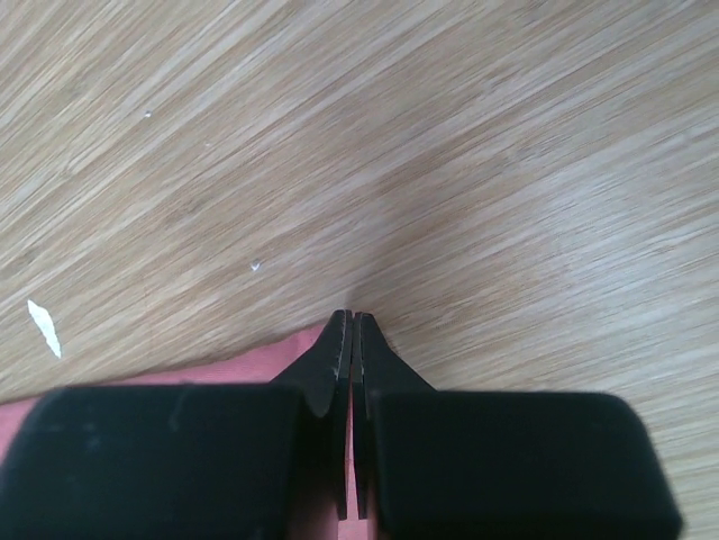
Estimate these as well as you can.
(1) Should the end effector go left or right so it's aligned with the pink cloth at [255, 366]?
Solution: That's left.
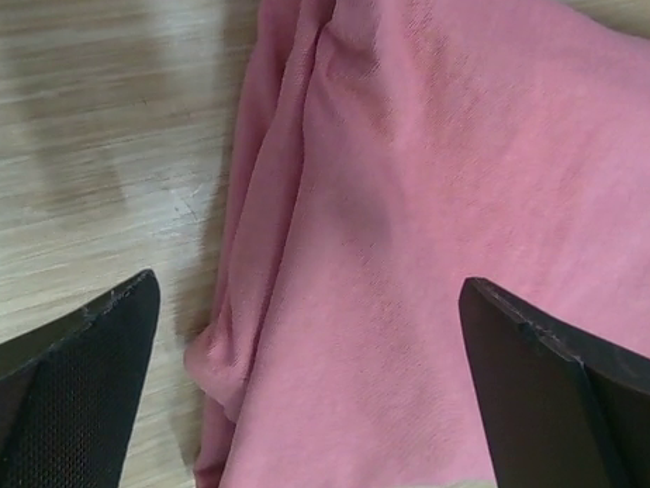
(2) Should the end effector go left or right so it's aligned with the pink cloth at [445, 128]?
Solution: That's right.
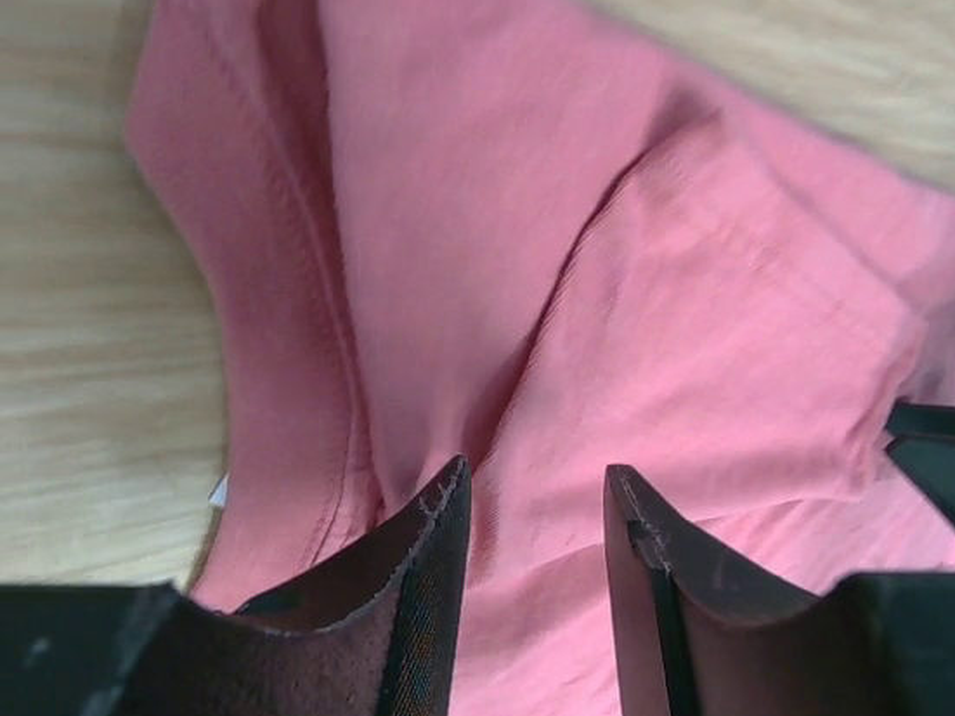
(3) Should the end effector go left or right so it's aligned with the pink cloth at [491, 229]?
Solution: That's left.
